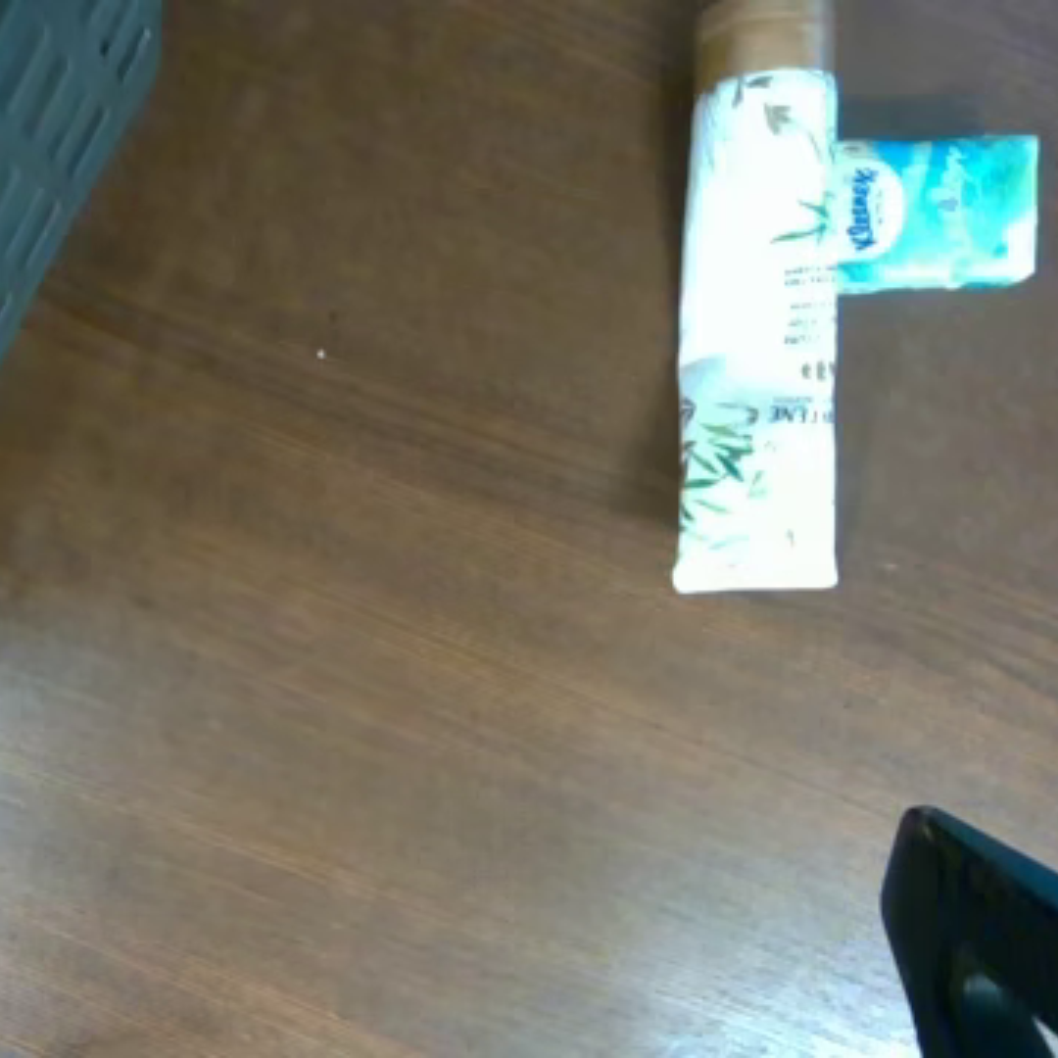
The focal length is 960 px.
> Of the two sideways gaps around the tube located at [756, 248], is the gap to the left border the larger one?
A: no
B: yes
B
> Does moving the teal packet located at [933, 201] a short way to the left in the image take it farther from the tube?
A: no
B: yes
A
